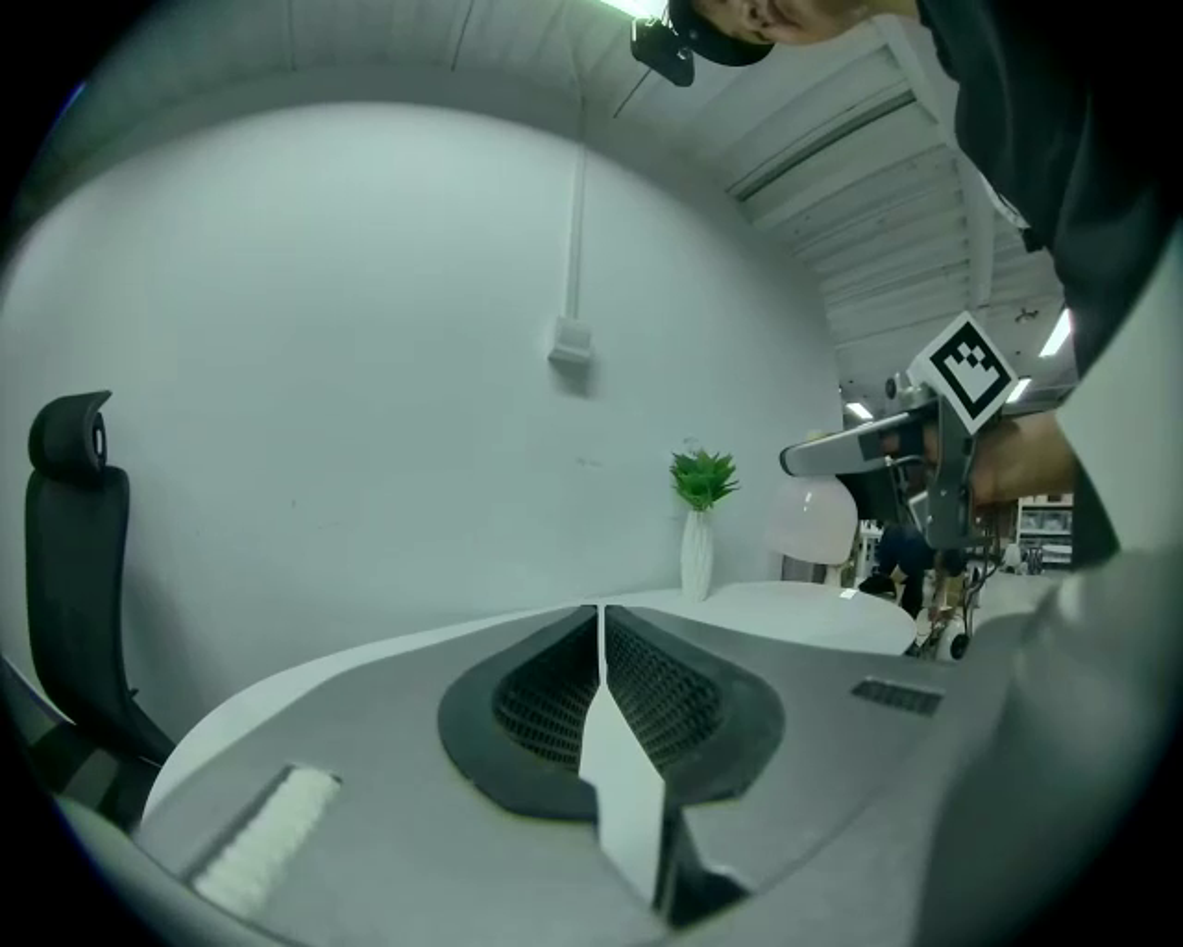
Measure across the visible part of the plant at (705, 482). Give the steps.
True size ~ 12.8 cm
Edge pixels: (699, 452), (711, 508)
Size in the image = sqrt((711 - 699)**2 + (508 - 452)**2) = 57 px
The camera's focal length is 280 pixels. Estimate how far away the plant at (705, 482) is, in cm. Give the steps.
Distance from the camera = focal length * true size / size in the image = 280 * 12.8 / 57 = 62.9 cm
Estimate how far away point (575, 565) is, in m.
0.605
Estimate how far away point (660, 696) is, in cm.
7.0
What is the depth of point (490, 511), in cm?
52.8
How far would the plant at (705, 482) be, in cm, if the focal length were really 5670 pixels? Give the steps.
Distance from the camera = focal length * true size / size in the image = 5670 * 12.8 / 57 = 1273.3 cm
